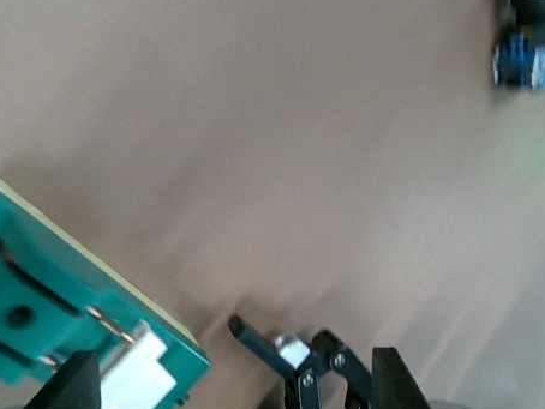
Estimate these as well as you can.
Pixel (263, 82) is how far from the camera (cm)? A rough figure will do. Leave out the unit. 22
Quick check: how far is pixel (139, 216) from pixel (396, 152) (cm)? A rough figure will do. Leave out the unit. 16
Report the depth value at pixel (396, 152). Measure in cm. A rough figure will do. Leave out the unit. 28
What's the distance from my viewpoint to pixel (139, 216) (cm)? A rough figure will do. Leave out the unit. 21
